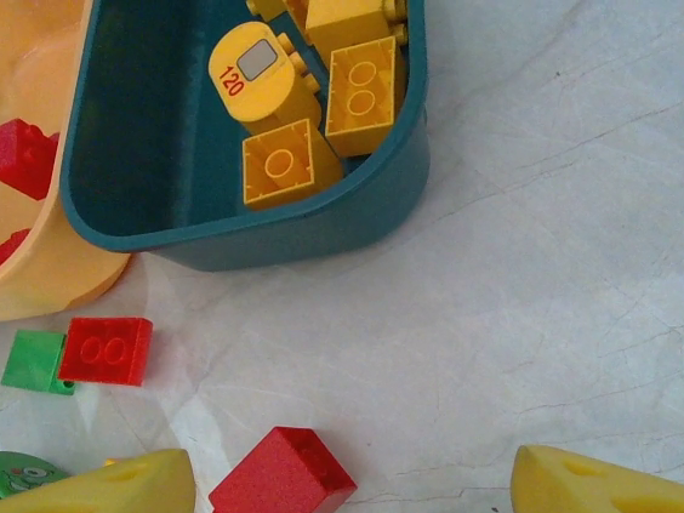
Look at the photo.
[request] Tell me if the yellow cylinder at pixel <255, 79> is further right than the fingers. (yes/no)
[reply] No
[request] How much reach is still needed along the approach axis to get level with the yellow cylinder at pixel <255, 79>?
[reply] 18.0cm
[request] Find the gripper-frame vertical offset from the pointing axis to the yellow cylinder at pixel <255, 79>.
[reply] Up: 6.4cm
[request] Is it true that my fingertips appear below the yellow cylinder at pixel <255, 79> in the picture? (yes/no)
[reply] Yes
